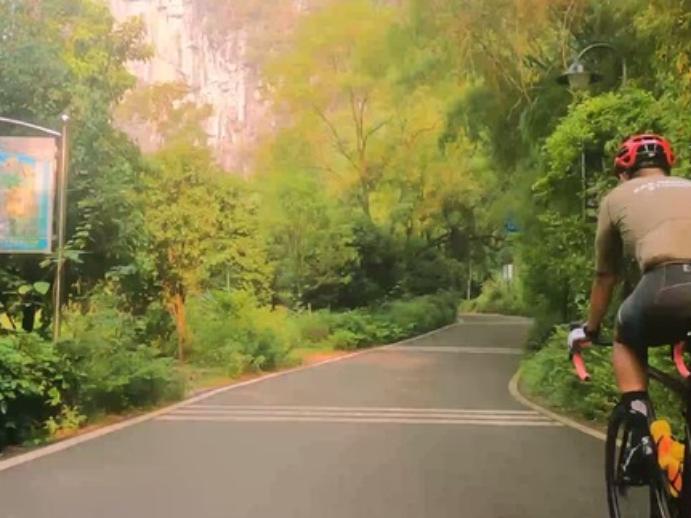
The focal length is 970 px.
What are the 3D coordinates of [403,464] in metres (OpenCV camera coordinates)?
(0.45, 1.59, 7.53)

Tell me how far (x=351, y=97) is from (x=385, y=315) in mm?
9486

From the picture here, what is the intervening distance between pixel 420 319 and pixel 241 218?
17548 mm

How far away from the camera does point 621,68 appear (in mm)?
15514

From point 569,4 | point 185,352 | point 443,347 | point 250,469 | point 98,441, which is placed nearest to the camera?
point 250,469

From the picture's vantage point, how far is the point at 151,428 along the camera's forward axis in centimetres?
996

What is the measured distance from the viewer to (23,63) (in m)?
12.4

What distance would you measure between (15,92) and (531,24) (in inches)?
317

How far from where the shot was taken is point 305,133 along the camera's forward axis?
3925cm

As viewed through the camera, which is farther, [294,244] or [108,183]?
[294,244]

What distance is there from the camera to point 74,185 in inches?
493

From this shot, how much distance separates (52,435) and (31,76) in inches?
204

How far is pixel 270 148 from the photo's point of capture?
40975 millimetres

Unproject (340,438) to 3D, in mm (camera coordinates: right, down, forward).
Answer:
(-41, 1673, 9067)

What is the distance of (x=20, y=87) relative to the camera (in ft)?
40.7

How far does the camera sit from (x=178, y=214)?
19.0 meters

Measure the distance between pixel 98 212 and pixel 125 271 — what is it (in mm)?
861

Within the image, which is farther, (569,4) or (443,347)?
(443,347)

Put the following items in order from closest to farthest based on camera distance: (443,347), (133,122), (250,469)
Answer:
(250,469) → (443,347) → (133,122)

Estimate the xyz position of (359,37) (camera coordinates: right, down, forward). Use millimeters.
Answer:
(572, -8550, 37579)

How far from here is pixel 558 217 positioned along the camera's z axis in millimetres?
13184

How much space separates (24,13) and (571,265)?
9417 mm
